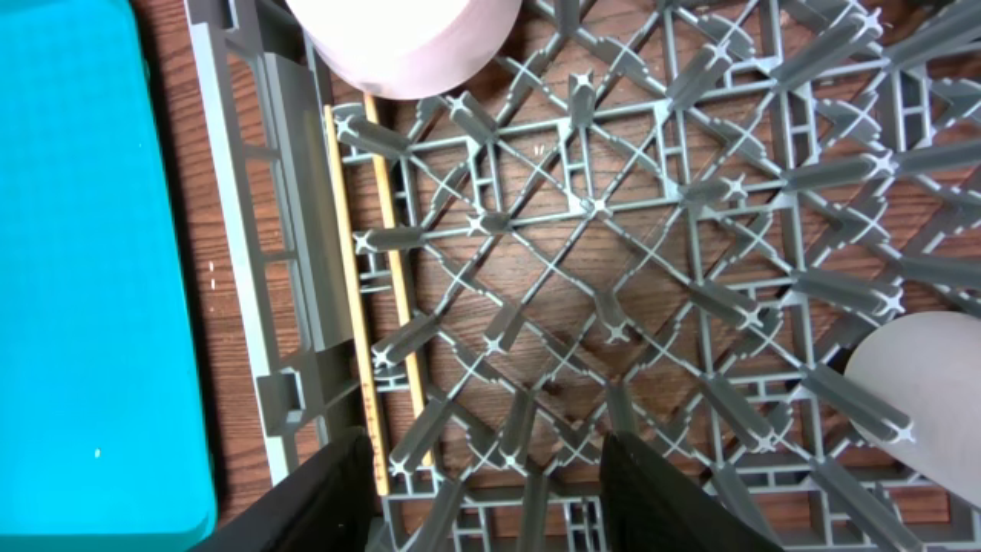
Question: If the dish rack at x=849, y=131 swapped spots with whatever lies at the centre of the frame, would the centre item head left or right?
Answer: right

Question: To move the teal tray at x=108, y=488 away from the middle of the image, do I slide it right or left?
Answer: left

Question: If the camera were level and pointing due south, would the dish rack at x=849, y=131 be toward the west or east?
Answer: west

